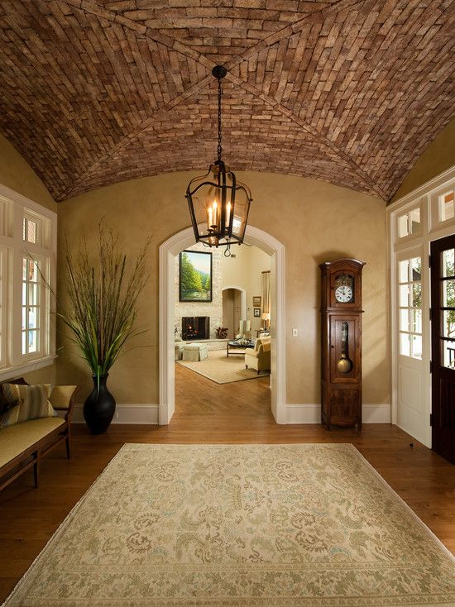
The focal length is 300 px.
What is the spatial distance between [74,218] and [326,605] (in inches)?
186

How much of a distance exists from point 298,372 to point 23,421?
3.27 metres

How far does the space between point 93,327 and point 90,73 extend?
2.60 metres

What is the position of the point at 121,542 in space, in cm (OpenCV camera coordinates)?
(-73, 164, 203)

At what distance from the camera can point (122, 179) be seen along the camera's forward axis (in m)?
4.13

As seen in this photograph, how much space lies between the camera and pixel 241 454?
3.23 m

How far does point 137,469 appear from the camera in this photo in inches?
116

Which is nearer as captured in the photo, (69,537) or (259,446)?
(69,537)

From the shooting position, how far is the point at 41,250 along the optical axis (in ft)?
13.0

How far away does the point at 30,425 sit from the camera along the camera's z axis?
285cm

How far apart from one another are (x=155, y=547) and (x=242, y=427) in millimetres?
2100

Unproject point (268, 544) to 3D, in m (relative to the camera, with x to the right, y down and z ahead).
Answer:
(0.28, 1.63, 2.01)

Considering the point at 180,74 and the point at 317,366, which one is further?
the point at 317,366

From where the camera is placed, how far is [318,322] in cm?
420

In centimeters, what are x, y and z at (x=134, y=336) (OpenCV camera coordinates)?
(-131, 46, 419)

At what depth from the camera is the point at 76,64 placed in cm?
242

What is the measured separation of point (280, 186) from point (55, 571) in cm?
446

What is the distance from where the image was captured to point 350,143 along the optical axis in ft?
10.9

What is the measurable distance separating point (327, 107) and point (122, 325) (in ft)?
11.1

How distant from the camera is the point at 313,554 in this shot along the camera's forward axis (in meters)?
1.93

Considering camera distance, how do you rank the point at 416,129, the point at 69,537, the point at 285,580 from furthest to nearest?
the point at 416,129 > the point at 69,537 > the point at 285,580

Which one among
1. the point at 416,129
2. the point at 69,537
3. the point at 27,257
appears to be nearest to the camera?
the point at 69,537
